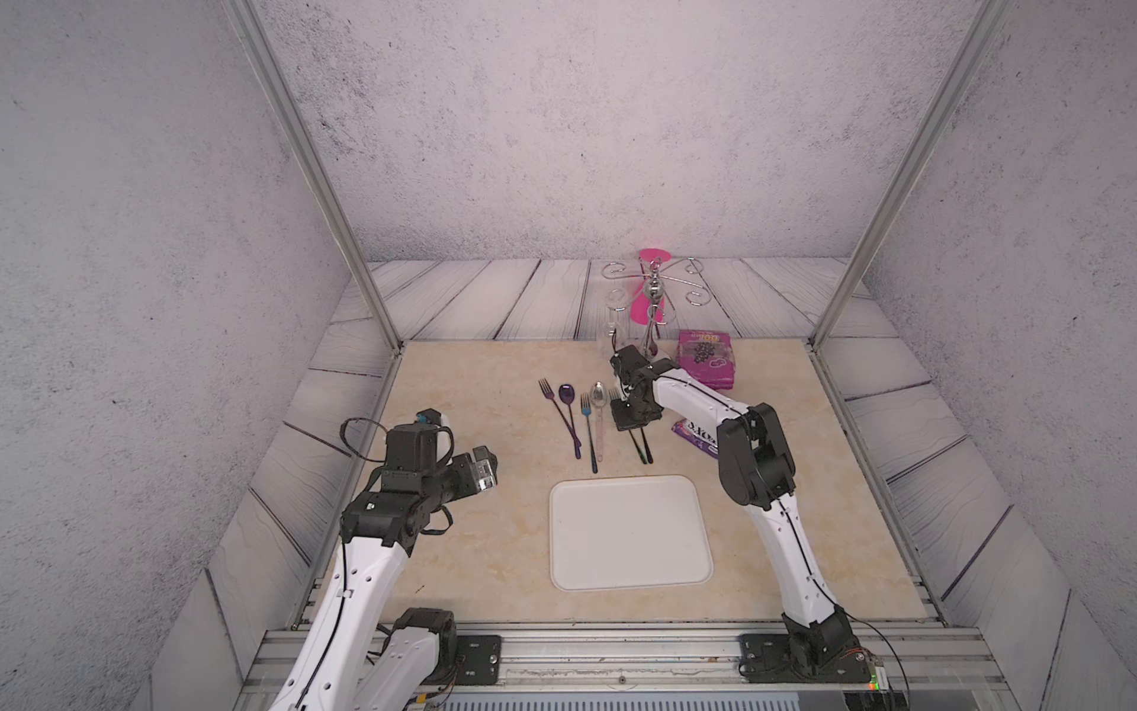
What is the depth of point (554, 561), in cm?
85.0
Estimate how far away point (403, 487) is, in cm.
56.8
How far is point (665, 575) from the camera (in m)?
0.832
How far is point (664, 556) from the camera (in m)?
0.852
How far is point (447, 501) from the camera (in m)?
0.682
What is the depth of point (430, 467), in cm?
59.5
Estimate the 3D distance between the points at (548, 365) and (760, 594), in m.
0.702
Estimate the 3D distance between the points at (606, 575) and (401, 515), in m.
0.460
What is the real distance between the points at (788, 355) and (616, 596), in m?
0.790
